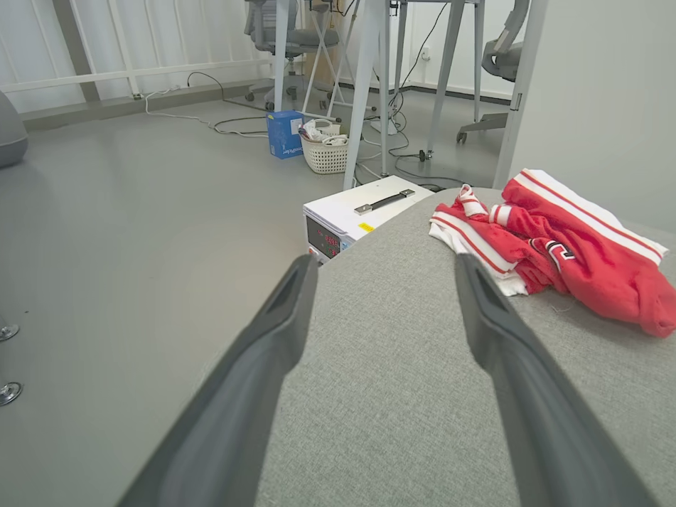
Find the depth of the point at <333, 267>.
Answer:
roughly 38.7 cm
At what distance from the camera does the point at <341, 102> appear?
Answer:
roughly 260.0 cm
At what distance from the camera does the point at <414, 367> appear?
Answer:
roughly 25.5 cm
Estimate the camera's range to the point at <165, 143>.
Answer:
roughly 197.6 cm
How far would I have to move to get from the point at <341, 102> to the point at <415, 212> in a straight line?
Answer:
roughly 238.5 cm
